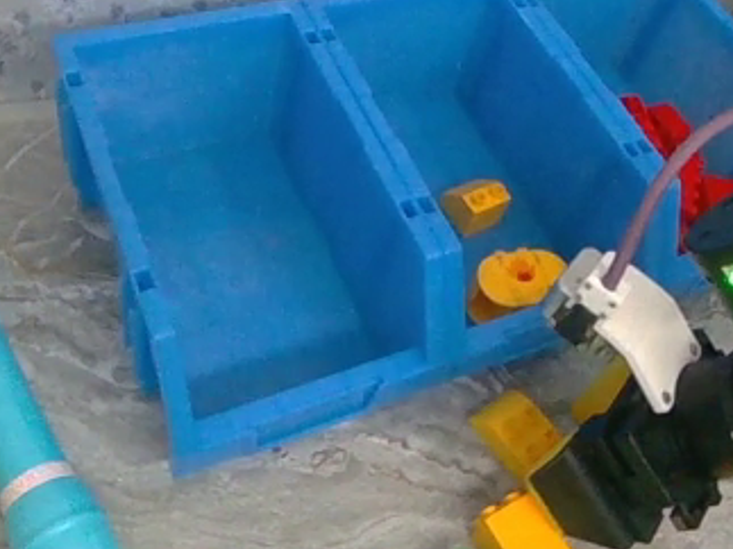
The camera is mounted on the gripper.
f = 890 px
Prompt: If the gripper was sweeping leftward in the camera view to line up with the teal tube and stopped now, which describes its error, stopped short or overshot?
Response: stopped short

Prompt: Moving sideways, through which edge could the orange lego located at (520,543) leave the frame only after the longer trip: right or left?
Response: left

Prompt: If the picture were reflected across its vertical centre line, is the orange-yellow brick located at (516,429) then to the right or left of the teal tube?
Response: left

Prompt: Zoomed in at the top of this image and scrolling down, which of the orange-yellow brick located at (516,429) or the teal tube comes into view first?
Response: the orange-yellow brick

